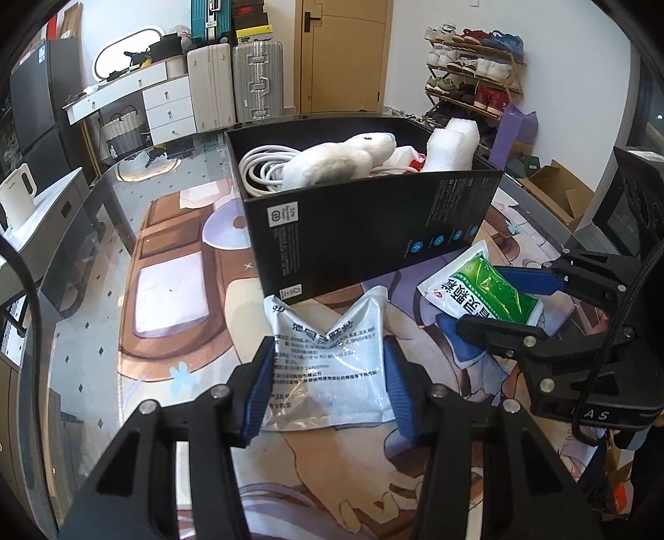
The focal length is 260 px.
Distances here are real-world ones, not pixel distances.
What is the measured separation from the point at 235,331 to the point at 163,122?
1.915m

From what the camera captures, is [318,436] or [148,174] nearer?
[318,436]

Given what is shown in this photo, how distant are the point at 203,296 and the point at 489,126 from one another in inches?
69.71

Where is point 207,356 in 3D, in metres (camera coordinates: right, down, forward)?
(-0.068, 0.044, 0.123)

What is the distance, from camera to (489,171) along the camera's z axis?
5.39 inches

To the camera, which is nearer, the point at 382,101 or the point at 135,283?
the point at 135,283

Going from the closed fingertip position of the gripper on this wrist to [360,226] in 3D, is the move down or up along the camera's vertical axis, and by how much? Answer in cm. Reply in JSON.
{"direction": "up", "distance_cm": 6.0}

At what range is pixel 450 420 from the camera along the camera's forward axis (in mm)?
61

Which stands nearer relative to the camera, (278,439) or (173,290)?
(278,439)

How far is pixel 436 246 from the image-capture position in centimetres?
17.3

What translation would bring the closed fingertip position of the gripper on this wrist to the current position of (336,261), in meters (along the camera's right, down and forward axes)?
(0.003, -0.043, 0.008)

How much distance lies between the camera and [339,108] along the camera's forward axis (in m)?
2.115

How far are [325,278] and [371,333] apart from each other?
4.4 cm

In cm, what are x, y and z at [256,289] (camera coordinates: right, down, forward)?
(-4.7, 0.8, 15.6)

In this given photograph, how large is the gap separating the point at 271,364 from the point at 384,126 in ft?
0.724

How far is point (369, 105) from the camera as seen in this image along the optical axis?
2.178 m

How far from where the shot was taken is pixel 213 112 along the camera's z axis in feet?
4.449

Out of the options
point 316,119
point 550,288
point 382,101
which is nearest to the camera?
point 550,288

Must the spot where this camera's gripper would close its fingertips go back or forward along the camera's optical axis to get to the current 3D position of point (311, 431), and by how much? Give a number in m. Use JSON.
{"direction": "back", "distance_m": 0.028}

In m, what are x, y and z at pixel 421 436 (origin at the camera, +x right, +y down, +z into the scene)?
(0.027, 0.048, 0.062)

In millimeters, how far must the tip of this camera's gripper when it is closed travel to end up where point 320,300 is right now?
31

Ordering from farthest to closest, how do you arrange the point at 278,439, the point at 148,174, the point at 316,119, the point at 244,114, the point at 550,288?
the point at 244,114
the point at 148,174
the point at 316,119
the point at 550,288
the point at 278,439

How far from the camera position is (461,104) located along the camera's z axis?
1179 millimetres

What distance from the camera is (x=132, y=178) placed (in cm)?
124.9

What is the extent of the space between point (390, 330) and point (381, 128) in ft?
0.598

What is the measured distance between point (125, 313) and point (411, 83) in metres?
2.530

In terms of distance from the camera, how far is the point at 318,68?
1727 mm
